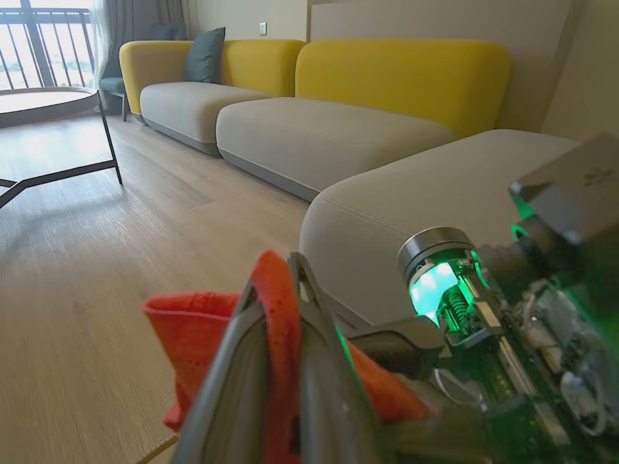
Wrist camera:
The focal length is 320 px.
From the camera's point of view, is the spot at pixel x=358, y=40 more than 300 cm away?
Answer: No.
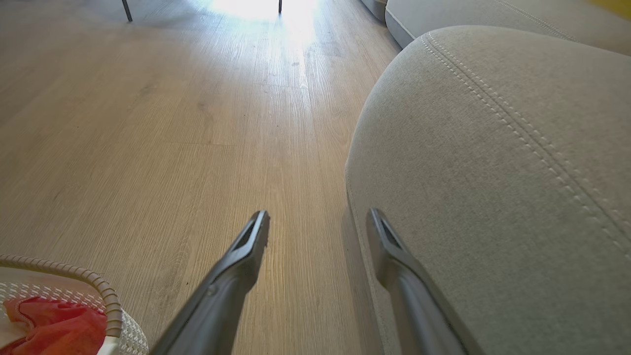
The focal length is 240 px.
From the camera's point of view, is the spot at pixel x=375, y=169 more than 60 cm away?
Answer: No.
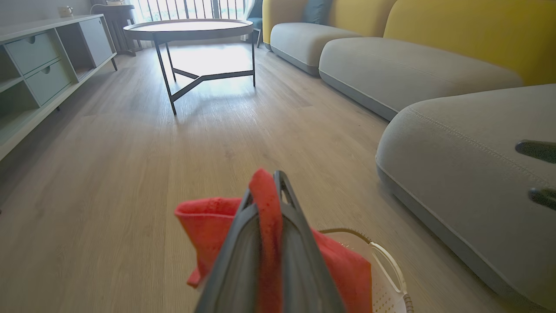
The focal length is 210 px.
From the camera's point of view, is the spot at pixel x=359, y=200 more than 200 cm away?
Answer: No.
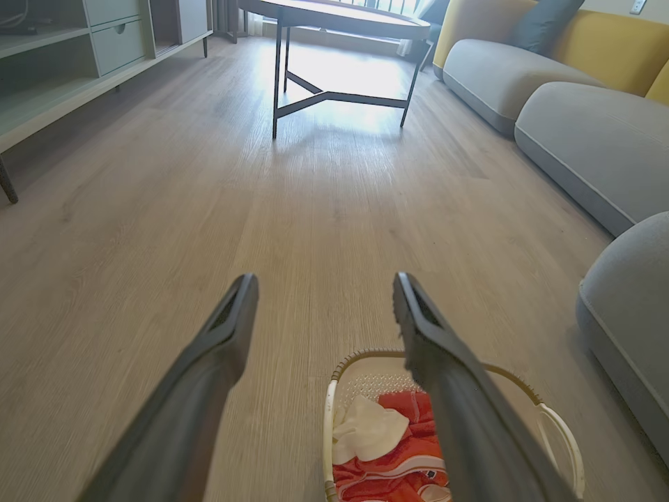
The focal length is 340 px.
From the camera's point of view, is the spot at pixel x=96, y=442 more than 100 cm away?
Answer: No.
